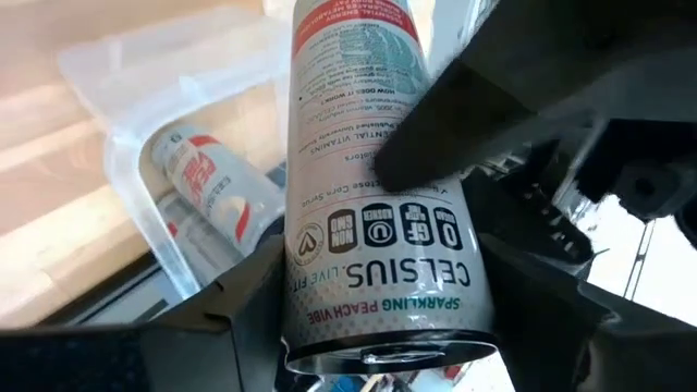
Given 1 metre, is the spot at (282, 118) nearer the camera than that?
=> Yes
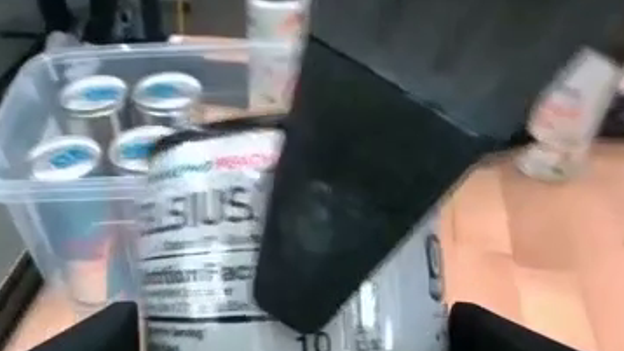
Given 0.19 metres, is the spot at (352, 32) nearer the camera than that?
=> Yes
